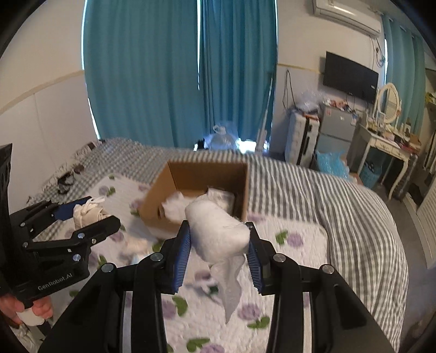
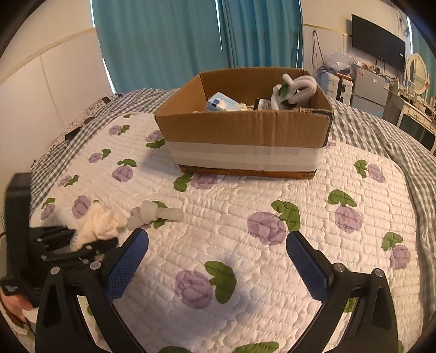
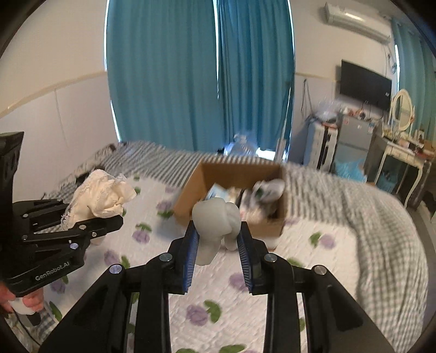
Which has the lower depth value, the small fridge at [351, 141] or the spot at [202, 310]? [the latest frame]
spot at [202, 310]
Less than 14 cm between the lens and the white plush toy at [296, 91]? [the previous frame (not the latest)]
no
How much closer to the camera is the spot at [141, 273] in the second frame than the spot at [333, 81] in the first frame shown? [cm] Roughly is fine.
108
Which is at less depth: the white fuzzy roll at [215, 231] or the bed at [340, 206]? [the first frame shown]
white fuzzy roll
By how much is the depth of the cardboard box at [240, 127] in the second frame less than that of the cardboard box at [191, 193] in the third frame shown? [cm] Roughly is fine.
22
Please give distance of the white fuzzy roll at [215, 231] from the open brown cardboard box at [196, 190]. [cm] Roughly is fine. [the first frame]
40
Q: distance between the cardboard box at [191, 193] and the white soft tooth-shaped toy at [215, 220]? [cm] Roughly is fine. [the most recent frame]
29
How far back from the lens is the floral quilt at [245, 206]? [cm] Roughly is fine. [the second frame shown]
21
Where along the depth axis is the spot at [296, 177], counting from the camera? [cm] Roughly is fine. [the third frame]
51
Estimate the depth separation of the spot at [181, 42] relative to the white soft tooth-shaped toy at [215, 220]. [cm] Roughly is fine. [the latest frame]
97
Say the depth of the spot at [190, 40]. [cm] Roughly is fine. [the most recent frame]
118
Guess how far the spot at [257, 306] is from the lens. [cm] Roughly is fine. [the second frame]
13
